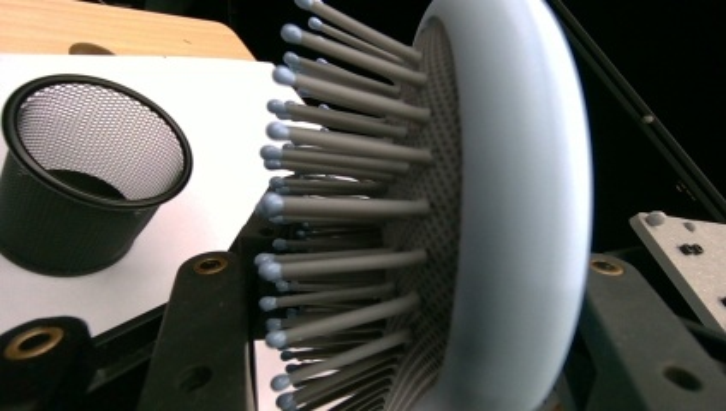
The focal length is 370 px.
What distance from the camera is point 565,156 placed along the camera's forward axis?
5.1 cm

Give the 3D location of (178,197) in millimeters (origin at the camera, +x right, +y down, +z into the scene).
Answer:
(-165, -7, 332)

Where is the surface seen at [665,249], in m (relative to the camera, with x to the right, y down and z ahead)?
(0.114, 0.016, 0.138)

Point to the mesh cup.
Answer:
[88, 172]

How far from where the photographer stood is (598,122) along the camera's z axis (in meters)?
0.976

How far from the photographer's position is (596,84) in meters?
0.949

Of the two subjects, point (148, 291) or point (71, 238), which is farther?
point (148, 291)

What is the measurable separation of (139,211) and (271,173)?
23.6cm

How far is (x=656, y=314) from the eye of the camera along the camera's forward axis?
6.5cm

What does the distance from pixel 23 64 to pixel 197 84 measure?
0.515 ft

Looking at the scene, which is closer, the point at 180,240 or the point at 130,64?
the point at 180,240

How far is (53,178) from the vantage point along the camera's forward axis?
0.572 feet

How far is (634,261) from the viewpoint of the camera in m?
0.156

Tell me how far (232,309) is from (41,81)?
21.0 cm

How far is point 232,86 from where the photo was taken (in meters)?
0.472

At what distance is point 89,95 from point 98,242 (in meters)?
0.089

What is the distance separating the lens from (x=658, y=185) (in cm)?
95.4

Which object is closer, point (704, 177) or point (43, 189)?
point (43, 189)
